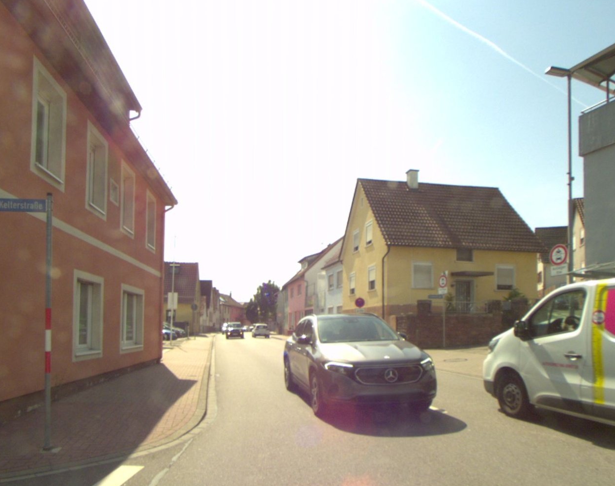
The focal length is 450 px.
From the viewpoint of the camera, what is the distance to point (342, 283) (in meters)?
33.5

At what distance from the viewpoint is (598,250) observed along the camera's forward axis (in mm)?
12766

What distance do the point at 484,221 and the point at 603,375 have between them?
78.0 feet

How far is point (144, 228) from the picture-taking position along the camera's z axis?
44.4 ft

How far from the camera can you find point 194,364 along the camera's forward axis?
16.1 meters

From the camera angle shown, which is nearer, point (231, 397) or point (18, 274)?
point (18, 274)

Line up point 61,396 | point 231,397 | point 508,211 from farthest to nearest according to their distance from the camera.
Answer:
1. point 508,211
2. point 231,397
3. point 61,396

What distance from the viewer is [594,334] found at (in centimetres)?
530

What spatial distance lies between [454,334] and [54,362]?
54.8ft

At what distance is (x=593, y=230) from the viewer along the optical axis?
12965 mm

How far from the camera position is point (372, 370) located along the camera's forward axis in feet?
23.1

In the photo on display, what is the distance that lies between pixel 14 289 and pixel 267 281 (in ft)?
213

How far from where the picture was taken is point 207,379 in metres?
11.9

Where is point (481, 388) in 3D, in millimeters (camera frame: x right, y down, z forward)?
(4155, 3518, 10651)

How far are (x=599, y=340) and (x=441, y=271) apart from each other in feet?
63.8

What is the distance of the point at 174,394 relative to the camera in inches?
355

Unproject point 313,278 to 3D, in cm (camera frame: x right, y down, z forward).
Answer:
(41, 364, 4350)

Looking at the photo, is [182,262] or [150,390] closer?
[150,390]

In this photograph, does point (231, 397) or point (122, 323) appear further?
point (122, 323)

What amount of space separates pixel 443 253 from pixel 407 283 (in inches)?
105

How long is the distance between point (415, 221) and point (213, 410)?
20373 millimetres

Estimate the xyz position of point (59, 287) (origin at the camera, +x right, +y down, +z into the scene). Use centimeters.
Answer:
(-428, 76, 735)

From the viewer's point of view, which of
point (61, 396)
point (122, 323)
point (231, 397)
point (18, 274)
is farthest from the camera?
point (122, 323)
